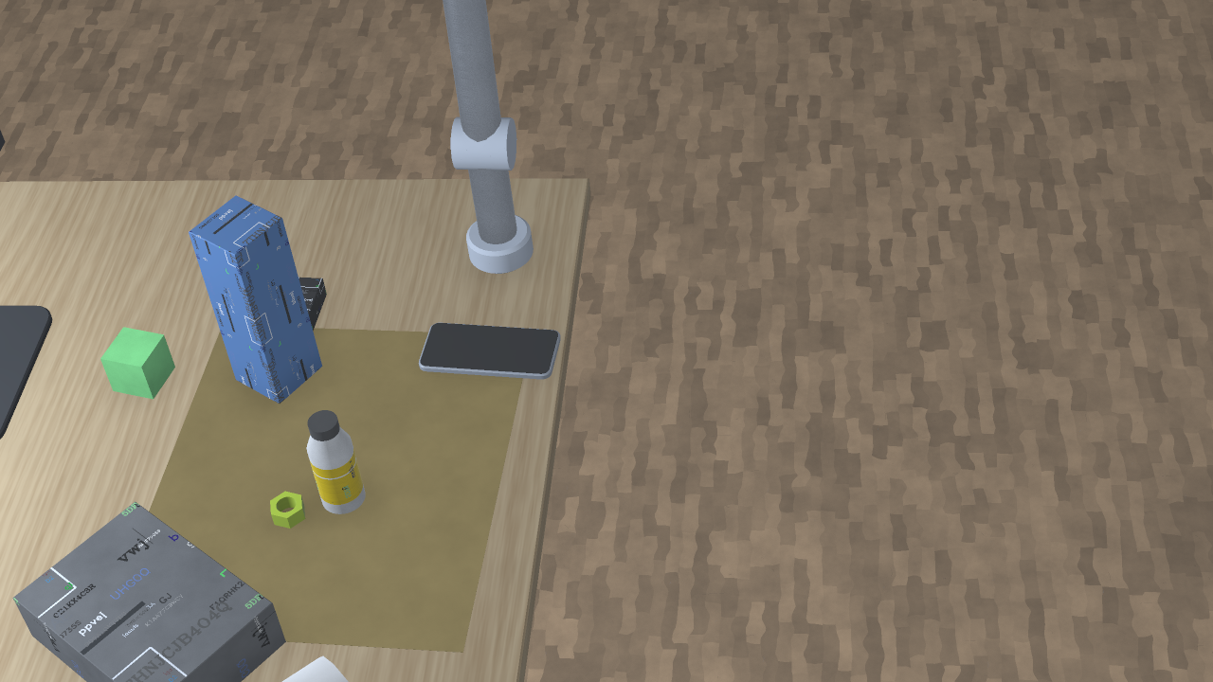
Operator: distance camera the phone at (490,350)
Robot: 1.96 meters
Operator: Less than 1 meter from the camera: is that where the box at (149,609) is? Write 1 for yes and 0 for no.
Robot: 0
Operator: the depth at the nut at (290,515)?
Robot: 1.80 meters
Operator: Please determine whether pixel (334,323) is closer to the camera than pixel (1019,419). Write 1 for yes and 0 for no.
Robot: 1
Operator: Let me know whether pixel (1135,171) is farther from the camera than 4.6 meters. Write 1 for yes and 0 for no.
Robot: 0
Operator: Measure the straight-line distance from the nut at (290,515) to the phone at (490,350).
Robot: 0.30 meters
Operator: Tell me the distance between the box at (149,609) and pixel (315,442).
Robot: 0.23 meters
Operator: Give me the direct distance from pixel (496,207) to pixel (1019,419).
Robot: 1.27 meters
